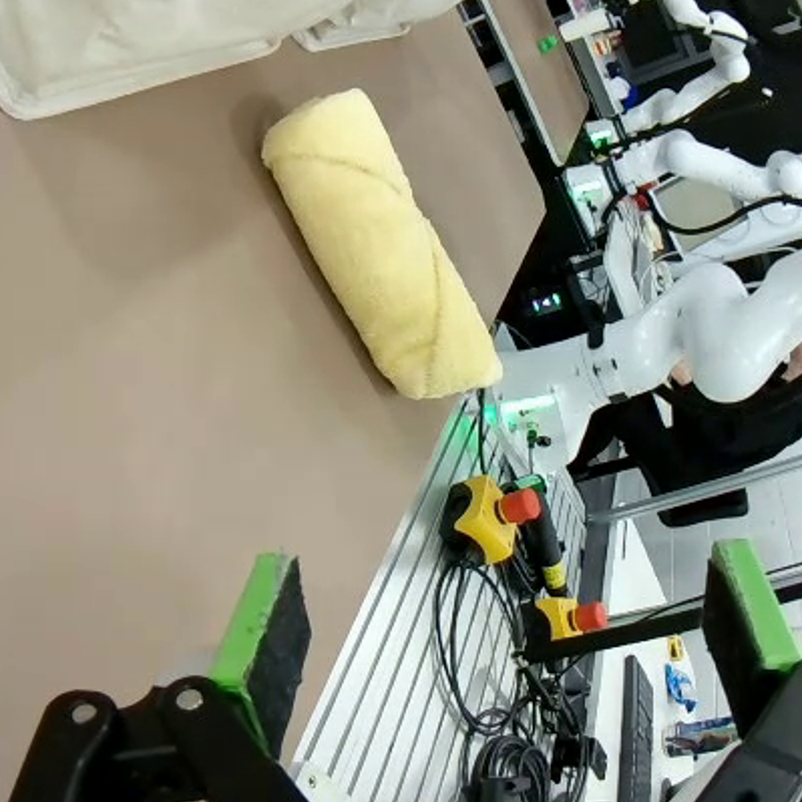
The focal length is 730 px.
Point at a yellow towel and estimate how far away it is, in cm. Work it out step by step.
Pixel: (380, 242)
Edges: (303, 106), (452, 395)
Size in pixels = √((452 - 303)² + (395 - 106)²) = 325 px
Actual size ≈ 21.4 cm
Distance from the camera = focal length · actual size / size in pixels = 730 · 21.4 / 325 = 48.1 cm
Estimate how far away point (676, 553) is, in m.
2.894
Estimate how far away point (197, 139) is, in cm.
38.9
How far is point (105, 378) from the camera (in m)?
0.287
